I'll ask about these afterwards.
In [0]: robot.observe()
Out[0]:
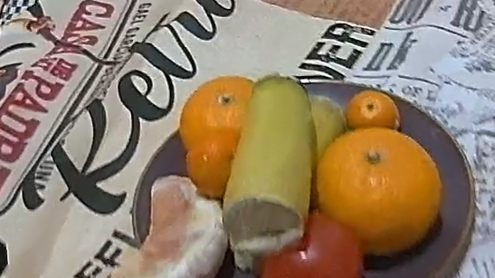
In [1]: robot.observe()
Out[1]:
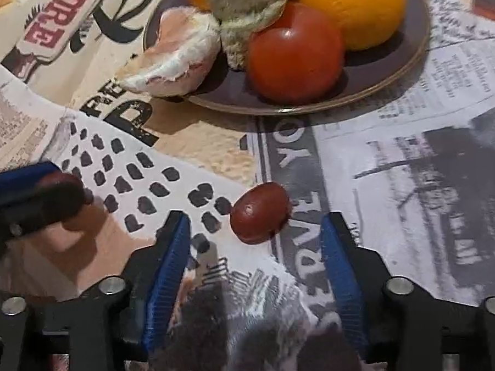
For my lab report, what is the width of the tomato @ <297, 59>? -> roughly 5.1 centimeters
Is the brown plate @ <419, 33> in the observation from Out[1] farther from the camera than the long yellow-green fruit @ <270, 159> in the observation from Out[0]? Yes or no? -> no
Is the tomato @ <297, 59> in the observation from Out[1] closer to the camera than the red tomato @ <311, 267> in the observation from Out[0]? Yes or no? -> yes
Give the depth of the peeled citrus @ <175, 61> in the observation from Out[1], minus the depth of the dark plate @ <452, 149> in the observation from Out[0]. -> -15.9 centimeters
